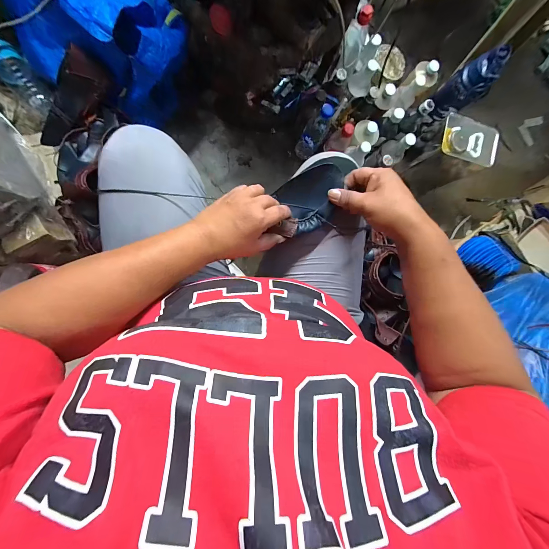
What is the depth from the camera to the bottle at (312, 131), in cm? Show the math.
Edge pixels: (331, 104), (298, 158)
Physical span across the line of sight ≈ 18.1 cm
Span in the image = √((331 − 298)² + (158 − 104)²) = 63 px
Focal length ≈ 250 px
Distance = focal length × physical span ÷ span in the image = 250 × 18.1 ÷ 63 = 71.8 cm
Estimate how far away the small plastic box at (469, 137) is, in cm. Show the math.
Edge pixels: (443, 131), (496, 150)
Physical span across the line of sight ≈ 14.8 cm
Span in the image = √((496 − 443)² + (150 − 131)²) = 56 px
Distance = focal length × physical span ÷ span in the image = 250 × 14.8 ÷ 56 = 66.1 cm
